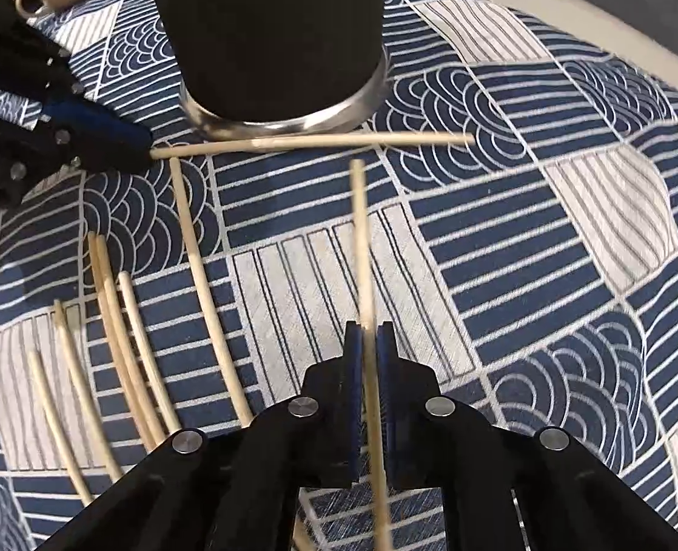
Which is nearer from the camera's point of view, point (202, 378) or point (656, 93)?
point (202, 378)

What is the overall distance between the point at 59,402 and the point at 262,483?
0.126 meters

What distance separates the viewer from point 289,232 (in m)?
0.148

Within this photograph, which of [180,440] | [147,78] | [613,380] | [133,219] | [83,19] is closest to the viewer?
[180,440]

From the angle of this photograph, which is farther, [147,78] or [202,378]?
[147,78]

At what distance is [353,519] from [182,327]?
0.094 m

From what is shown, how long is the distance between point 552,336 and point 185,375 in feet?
0.464

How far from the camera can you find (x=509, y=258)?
0.462 feet

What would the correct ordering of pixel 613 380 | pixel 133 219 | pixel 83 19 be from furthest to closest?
pixel 83 19 > pixel 133 219 > pixel 613 380

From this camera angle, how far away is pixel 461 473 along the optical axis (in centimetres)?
6.0

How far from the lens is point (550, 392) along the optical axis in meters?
0.121

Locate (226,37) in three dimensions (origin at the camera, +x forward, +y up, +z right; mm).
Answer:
(113, 86, -43)

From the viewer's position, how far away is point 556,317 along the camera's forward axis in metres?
0.131

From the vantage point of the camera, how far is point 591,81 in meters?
0.180

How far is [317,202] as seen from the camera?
152mm

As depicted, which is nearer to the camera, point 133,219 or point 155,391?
point 155,391

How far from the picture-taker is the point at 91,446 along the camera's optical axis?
0.384 ft

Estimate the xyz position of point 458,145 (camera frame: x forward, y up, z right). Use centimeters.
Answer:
(16.1, 6.0, 5.6)

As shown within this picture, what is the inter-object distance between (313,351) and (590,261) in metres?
0.124

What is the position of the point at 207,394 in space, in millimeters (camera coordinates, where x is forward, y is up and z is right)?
(126, -44, -48)

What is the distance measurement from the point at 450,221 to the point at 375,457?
0.096 meters

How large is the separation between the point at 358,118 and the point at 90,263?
14.4 centimetres

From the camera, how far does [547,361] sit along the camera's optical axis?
12.6 cm
